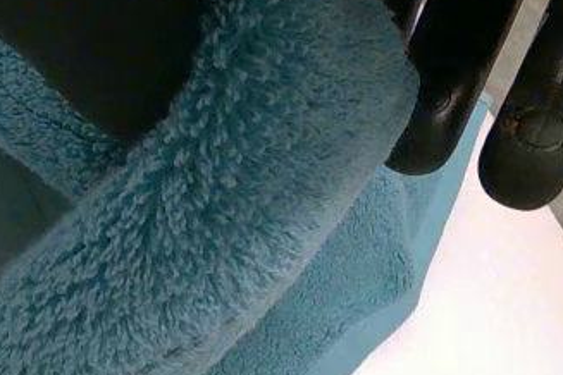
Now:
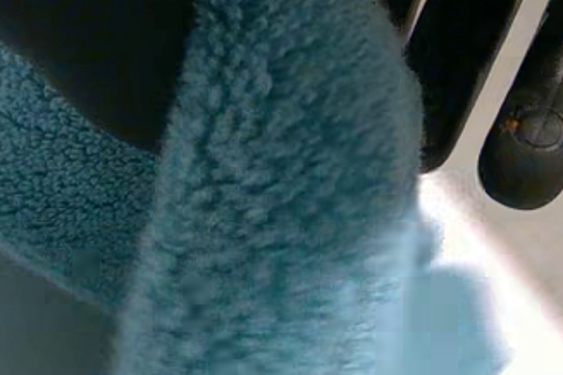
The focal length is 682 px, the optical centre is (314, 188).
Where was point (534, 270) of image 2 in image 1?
out of view
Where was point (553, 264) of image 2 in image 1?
out of view
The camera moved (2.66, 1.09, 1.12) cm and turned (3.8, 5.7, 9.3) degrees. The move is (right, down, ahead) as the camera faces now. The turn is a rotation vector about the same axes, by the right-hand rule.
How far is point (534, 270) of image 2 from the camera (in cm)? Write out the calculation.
Same point in image 1: out of view, so can't triangulate
Estimated depth ≈ 64.4 cm
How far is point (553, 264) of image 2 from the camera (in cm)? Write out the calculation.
Same point in image 1: out of view, so can't triangulate
Estimated depth ≈ 63.6 cm
